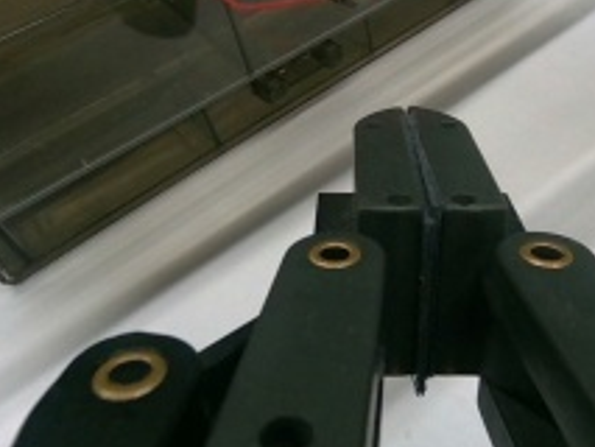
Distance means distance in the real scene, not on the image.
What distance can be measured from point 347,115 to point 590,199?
0.09m

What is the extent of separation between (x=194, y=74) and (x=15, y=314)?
0.383ft

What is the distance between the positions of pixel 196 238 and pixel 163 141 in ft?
0.11

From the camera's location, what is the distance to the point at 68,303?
0.647 feet

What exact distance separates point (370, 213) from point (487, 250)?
0.02 metres

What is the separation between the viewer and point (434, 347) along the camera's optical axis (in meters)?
0.09

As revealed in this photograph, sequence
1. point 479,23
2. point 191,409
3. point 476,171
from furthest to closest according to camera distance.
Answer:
point 479,23, point 476,171, point 191,409

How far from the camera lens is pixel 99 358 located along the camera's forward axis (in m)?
0.07

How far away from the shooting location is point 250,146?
8.85 inches

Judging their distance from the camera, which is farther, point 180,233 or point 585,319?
point 180,233

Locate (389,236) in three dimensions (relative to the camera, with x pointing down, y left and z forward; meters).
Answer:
(0.002, -0.013, 0.084)

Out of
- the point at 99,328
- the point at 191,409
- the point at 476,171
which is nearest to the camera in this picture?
the point at 191,409

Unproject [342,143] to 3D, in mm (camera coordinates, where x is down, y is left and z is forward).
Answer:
(-28, -16, 213)

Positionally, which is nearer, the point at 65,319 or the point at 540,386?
the point at 540,386

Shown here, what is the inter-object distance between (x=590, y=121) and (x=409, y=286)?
5.35 inches

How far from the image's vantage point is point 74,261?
20.9 cm

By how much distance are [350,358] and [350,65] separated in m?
0.19

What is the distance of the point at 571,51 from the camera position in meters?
0.21

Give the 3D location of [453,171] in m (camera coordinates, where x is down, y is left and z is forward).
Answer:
(-0.008, -0.024, 0.091)

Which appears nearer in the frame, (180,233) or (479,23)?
(180,233)

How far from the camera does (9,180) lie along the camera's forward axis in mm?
116

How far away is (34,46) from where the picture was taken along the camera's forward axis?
104 millimetres

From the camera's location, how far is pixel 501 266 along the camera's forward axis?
0.244 feet
